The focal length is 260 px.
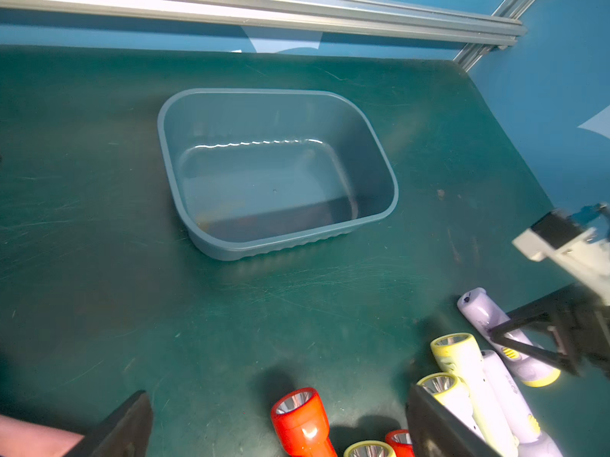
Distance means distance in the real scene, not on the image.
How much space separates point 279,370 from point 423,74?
1.944 feet

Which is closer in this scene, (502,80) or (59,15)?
(59,15)

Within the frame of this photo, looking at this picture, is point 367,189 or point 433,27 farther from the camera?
point 433,27

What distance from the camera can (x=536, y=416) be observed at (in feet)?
1.16

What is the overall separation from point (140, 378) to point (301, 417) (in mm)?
136

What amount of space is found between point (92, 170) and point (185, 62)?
0.618 feet

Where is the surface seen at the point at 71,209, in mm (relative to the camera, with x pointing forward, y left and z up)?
(217, 218, 17)

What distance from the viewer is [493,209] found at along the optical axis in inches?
19.03

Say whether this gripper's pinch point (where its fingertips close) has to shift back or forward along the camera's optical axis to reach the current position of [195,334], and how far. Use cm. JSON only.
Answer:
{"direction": "forward", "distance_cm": 13.0}

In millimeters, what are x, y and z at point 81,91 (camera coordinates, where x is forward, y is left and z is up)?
(264, 247, 142)

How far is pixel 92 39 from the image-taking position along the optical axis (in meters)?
0.29

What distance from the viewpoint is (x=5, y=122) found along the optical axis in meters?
0.22

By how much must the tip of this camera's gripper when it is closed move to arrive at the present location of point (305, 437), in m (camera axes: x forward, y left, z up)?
(0.100, -0.010, -0.097)

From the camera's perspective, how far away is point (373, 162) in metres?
0.33

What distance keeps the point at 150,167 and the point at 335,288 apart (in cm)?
24.1

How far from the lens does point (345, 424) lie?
0.814 ft

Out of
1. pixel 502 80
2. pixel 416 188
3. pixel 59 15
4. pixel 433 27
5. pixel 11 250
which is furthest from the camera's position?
pixel 502 80

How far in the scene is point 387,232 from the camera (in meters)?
0.36

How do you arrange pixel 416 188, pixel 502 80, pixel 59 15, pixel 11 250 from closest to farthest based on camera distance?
pixel 11 250
pixel 59 15
pixel 416 188
pixel 502 80

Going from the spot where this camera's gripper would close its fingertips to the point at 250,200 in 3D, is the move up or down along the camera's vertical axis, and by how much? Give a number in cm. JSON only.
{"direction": "up", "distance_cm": 8.5}

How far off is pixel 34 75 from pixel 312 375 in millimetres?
414

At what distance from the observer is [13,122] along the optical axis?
8.83 inches

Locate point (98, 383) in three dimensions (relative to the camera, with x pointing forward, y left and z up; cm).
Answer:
(18.0, 16.4, -11.6)

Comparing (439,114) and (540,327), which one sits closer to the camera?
(540,327)

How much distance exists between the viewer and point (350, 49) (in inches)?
18.82

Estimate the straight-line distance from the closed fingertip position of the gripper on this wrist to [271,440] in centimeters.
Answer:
17.5

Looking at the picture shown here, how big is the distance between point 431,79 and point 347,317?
0.52 metres
